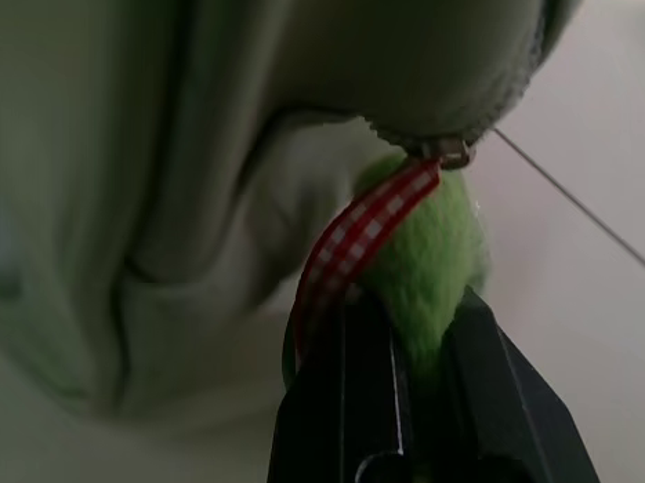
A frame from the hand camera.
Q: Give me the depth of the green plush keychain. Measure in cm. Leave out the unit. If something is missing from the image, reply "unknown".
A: 7.2
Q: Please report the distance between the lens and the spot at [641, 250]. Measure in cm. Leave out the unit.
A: 17.9
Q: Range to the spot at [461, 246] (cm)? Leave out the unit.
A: 7.4
